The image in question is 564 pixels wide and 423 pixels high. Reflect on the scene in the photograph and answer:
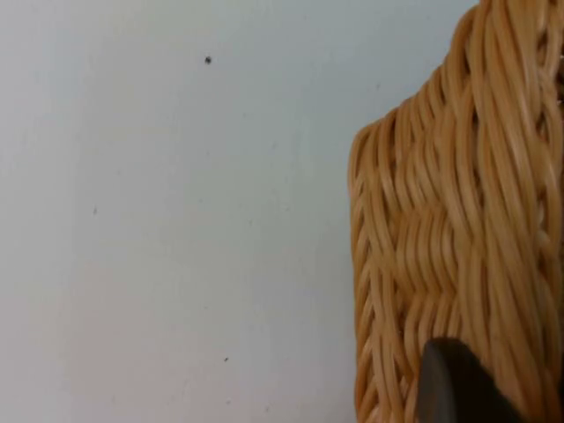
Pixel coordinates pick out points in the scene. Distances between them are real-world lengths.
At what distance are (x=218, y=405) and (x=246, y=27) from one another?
0.142 m

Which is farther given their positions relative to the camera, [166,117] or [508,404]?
[166,117]

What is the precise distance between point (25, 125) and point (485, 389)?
0.489 feet

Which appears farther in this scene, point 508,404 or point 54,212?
point 54,212

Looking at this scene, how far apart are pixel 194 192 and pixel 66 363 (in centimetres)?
6.9

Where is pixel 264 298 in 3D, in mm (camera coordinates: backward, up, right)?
(-201, -29, -8)

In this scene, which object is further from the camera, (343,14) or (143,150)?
(343,14)

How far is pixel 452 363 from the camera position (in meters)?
0.103

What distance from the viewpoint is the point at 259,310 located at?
200mm

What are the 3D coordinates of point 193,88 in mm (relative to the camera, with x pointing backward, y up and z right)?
(-198, 48, -34)

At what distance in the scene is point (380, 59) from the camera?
0.236 meters

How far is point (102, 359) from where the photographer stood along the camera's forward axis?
17.6cm

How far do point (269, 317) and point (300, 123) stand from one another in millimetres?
78

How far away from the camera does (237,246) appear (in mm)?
200

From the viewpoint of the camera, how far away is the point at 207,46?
203mm

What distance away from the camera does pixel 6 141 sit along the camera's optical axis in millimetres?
165

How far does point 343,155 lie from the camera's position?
222 mm

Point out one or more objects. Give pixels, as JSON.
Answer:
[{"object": "basket", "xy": [458, 221]}]
